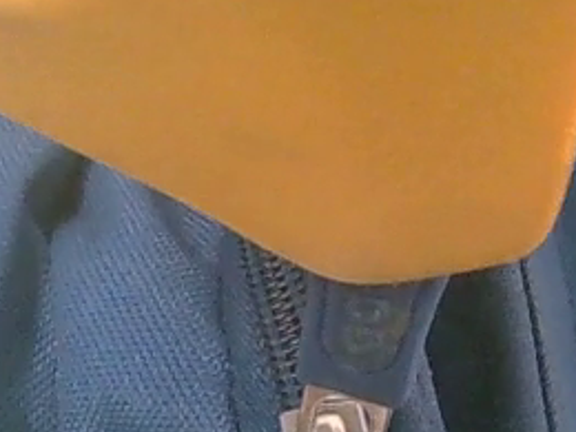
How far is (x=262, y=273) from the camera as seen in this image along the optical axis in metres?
0.099

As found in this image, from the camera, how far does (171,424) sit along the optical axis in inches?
3.86

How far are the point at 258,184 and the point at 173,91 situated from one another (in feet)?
0.033

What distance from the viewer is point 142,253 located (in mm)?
111

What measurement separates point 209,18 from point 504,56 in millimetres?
13

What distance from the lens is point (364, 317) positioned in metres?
0.076

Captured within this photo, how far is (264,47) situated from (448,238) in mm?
24

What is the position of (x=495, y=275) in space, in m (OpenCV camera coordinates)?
(0.026, 0.008, 0.109)

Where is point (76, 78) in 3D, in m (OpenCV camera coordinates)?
(-0.010, -0.006, 0.041)

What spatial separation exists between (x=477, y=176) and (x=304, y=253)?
0.58 inches

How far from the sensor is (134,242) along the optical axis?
0.112 metres

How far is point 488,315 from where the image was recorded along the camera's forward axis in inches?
4.22

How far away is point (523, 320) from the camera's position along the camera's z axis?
10.7cm

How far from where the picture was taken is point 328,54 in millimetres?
39

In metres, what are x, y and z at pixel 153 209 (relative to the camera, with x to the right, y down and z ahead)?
(-0.017, -0.001, 0.114)

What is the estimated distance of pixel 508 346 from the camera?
10.5 centimetres

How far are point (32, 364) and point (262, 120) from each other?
7.6 cm
